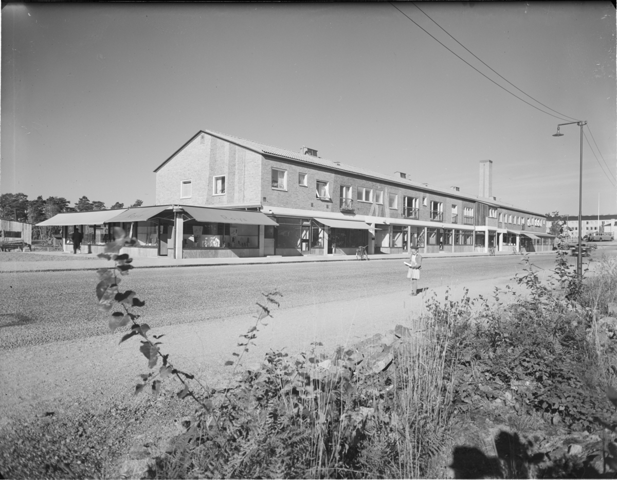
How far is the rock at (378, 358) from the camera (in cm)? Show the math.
Endpoints: (362, 372), (393, 353)
Physical size ~ 34.0 cm
Apparent size = sqrt((393 - 362)**2 + (372 - 353)**2) = 36 px
Focal length ~ 400 px
Distance = focal length * physical size / apparent size = 400 * 34.0 / 36 = 377.8 cm
